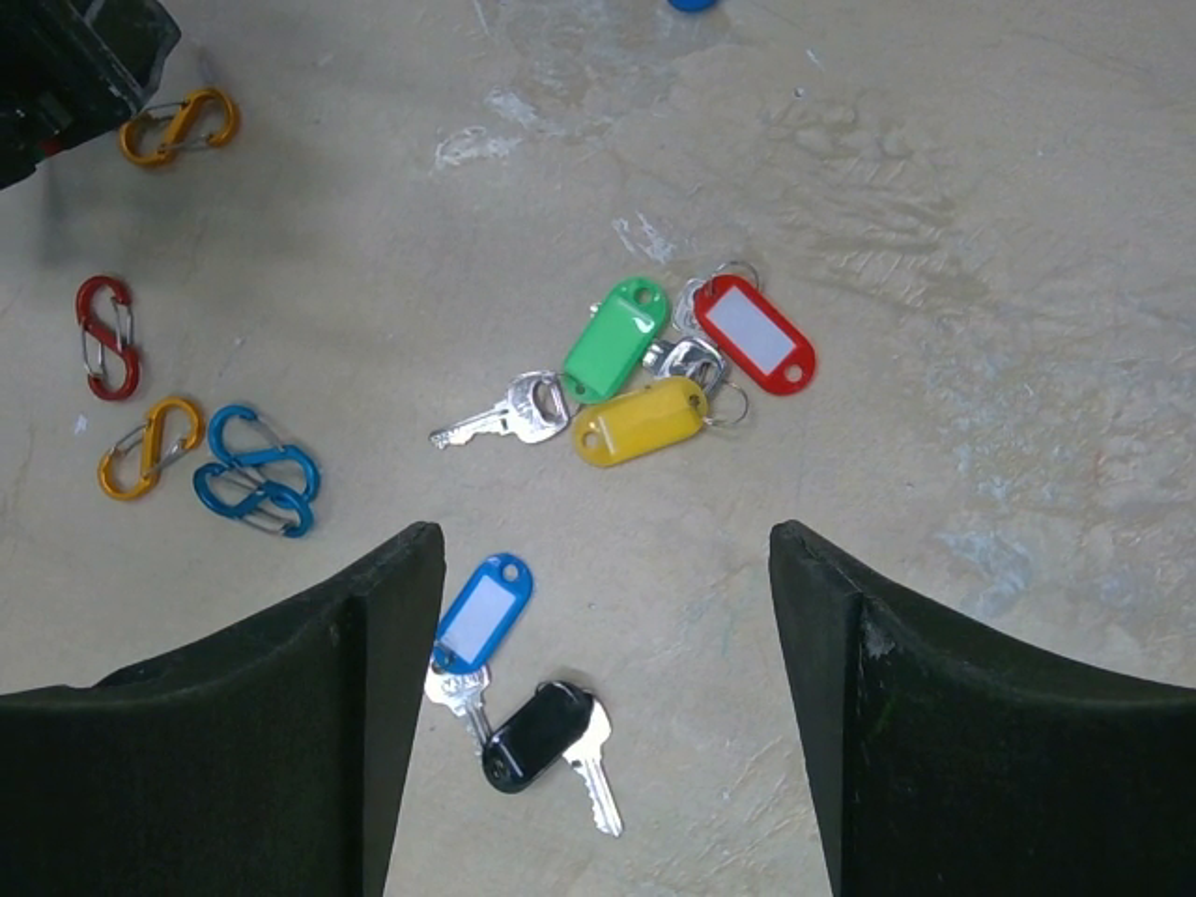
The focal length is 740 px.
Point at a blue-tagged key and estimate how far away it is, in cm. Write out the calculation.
Location: (481, 613)
Endpoints: (441, 671), (522, 559)
Size in pixels = sqrt((522 - 441)**2 + (671 - 559)**2) = 138 px
Real size ~ 5.1 cm
Depth = focal length * real size / size in pixels = 740 * 5.1 / 138 = 27.3 cm
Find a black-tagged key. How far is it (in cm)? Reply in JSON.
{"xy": [535, 733], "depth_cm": 25.8}
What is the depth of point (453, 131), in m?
0.273
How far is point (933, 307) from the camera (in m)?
0.245
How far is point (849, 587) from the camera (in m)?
0.105
